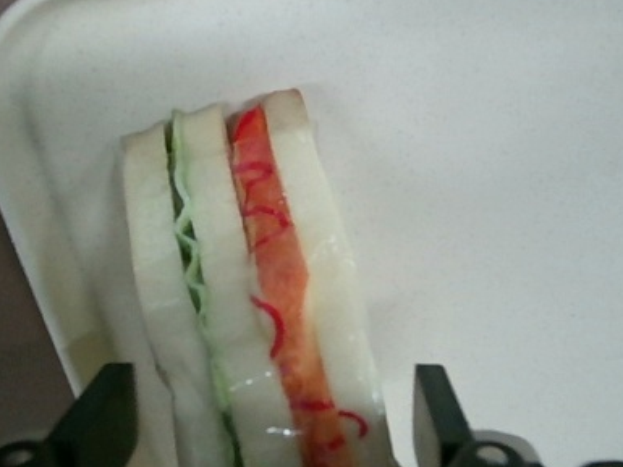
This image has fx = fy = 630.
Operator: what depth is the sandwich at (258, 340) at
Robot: About 5.2 in.
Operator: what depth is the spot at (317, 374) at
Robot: About 5.2 in.
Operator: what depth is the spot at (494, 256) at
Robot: About 8.1 in.
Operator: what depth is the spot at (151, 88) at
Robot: About 6.4 in.
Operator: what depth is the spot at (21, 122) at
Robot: About 6.1 in.
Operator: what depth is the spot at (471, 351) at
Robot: About 8.5 in.
